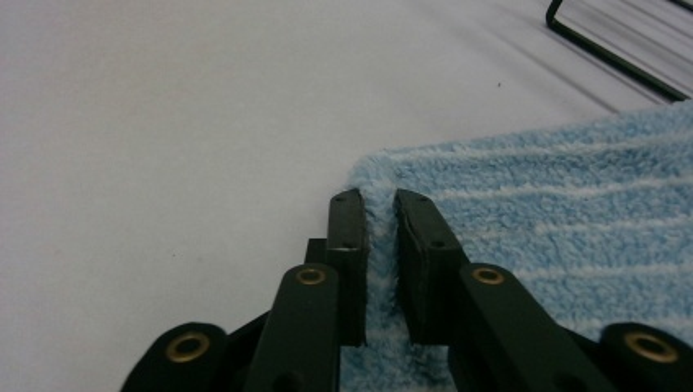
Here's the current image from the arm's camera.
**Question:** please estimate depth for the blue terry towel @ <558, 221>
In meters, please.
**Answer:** approximately 0.105 m

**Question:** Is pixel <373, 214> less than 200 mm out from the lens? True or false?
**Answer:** true

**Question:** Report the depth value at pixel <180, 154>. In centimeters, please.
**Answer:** approximately 13.6 cm

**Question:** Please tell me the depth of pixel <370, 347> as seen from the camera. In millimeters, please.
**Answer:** approximately 87 mm

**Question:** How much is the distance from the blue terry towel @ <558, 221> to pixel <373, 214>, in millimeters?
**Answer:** approximately 56 mm

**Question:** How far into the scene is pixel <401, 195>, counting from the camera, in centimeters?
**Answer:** approximately 9.8 cm

